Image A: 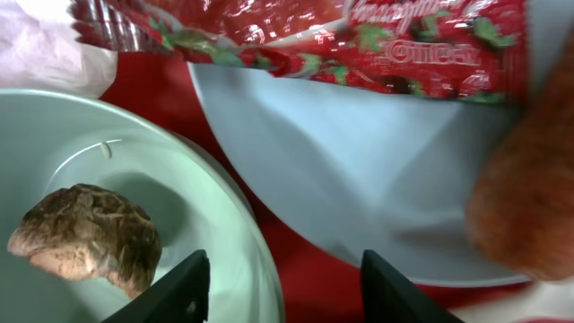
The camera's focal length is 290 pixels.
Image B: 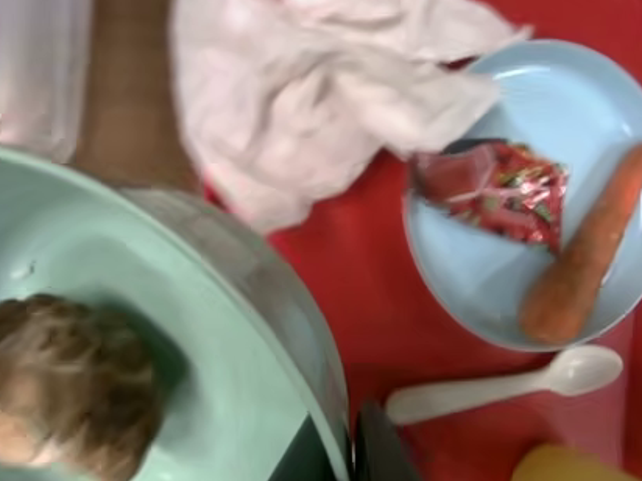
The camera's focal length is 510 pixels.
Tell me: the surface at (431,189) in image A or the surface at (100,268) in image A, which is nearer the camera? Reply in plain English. Should be the surface at (100,268) in image A.
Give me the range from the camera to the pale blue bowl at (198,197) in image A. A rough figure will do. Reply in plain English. Approximately 4 inches.
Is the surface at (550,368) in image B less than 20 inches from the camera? yep
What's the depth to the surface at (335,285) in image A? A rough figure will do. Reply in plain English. About 5 inches.
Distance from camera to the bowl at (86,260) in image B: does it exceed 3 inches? yep
